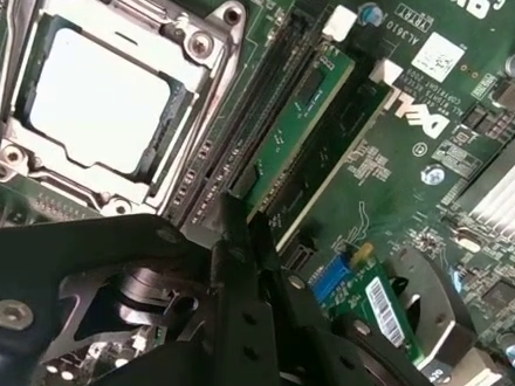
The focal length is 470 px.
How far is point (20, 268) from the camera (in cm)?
8.4
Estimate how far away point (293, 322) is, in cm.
11.2
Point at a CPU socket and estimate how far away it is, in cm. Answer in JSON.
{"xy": [124, 76], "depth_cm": 16.0}
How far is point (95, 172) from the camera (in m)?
0.179
